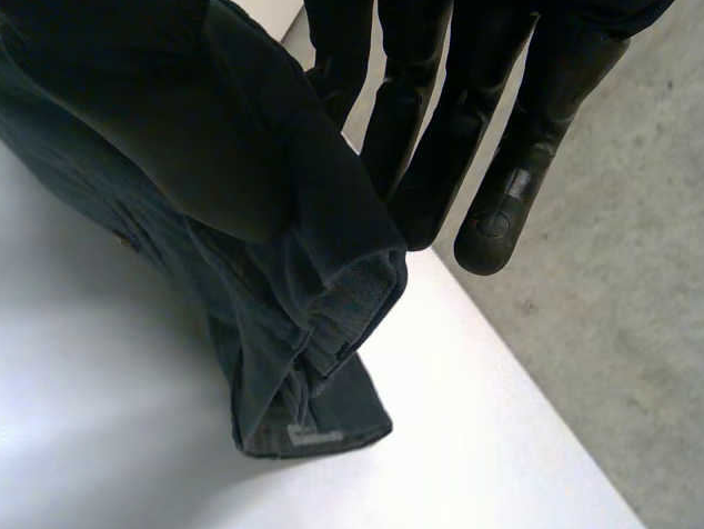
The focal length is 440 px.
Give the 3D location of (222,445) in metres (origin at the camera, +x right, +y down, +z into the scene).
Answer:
(-0.126, 0.176, 0.424)

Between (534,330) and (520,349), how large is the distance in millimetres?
42

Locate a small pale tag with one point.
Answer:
[313, 435]

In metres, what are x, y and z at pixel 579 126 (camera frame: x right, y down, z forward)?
(0.351, -0.214, 0.672)

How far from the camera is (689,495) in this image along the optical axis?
63.8cm

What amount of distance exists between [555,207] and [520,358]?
0.263 meters

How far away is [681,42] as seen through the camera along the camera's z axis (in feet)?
1.945

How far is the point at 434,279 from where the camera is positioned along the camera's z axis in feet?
2.514

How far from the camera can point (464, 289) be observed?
0.802m

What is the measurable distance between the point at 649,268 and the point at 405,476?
1.513 feet

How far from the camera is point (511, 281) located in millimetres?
755

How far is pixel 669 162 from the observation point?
0.613 m

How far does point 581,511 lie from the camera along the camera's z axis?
626mm

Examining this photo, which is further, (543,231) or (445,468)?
(543,231)

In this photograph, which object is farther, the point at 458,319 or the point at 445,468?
the point at 458,319

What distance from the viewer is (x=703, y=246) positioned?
0.600 m

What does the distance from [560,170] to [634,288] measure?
210 mm
